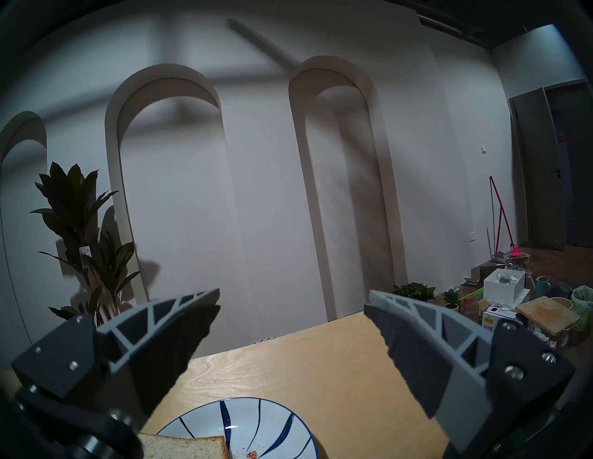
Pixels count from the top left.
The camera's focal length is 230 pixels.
Estimate depth: the surface at [501, 302]. Use feet. Answer in JSON.
=> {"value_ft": 3.9}
Estimate depth: the surface at [296, 52]. Use feet. Answer in JSON.
=> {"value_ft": 5.2}
What's the distance from my viewpoint to the surface at [327, 86], in feet? Answer in JSON.
=> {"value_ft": 6.1}
